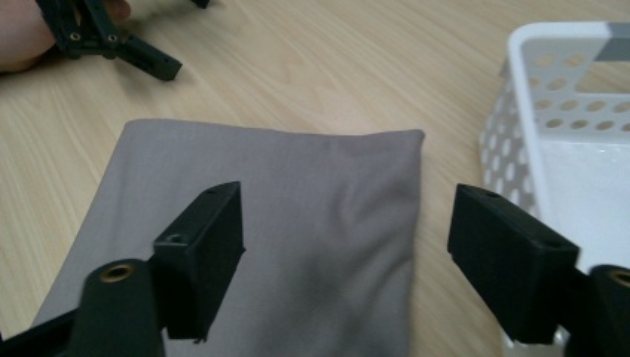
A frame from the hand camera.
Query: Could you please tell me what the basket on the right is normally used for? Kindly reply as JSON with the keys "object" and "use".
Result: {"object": "basket", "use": "holding, storing or carrying items"}
Query: Give me the depth of the cloth at pixel (297,194).
Result: 18.5 cm
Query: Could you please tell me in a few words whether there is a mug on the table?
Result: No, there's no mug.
Query: Between the spot at pixel (257,131) and the spot at pixel (75,70), how far is it?
Result: 20.5 cm
Query: How distant is the basket at pixel (565,149) from the cloth at pixel (297,194)?
Result: 17.5 cm
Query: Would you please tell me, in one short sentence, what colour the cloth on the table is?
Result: The cloth is grey.
Query: how far away is the basket at pixel (565,149) from the camera in this shot
Result: 20.7 cm
